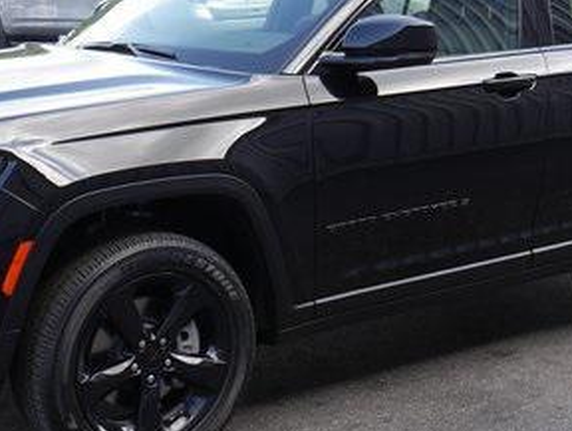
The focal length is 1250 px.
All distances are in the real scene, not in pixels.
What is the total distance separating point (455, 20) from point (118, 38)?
131 centimetres

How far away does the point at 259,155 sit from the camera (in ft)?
13.5

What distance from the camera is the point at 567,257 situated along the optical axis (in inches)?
202

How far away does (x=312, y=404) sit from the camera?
4725 mm

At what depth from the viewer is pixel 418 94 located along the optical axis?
449 centimetres

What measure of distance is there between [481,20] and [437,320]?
61.6 inches

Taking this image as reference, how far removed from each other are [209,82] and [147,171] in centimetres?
46

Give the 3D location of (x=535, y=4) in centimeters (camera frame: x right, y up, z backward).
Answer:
(99, 84, -495)

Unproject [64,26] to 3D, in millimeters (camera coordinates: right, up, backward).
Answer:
(-3140, 2674, -17667)

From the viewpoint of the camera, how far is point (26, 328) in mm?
3802

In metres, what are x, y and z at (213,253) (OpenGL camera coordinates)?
(-0.24, -0.12, -4.09)

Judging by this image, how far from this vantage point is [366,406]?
471 cm

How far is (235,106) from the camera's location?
408 cm

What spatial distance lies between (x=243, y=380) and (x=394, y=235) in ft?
2.53

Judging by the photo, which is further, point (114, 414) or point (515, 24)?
point (515, 24)

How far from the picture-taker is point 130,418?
402cm

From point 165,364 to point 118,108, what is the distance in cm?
84

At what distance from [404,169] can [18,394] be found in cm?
155

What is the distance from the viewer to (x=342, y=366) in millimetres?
5148

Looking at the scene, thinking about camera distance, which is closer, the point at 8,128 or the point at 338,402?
the point at 8,128

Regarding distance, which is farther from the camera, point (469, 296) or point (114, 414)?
point (469, 296)
